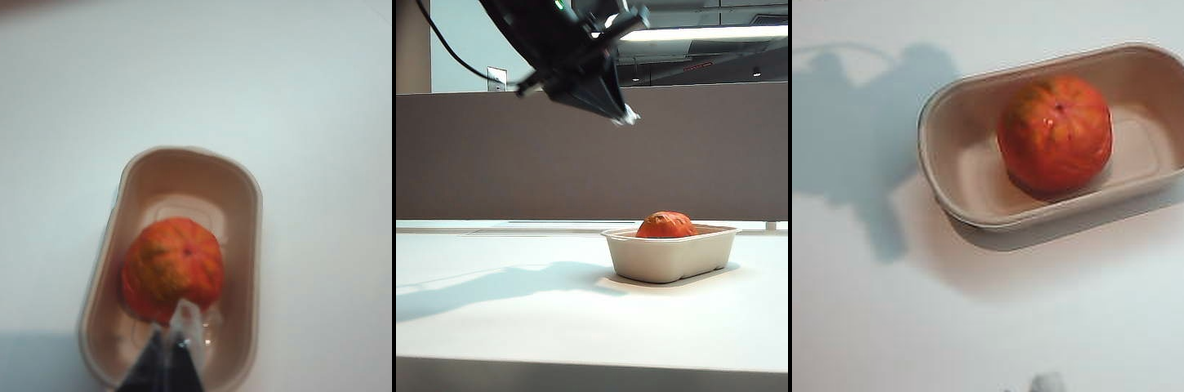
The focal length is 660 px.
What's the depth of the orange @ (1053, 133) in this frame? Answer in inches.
15.3 inches.
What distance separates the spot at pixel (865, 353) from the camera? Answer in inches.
15.9 inches.
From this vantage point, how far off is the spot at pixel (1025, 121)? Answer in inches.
15.5 inches.
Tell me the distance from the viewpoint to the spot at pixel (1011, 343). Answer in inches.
15.7 inches.
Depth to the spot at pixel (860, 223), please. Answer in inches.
17.7 inches.
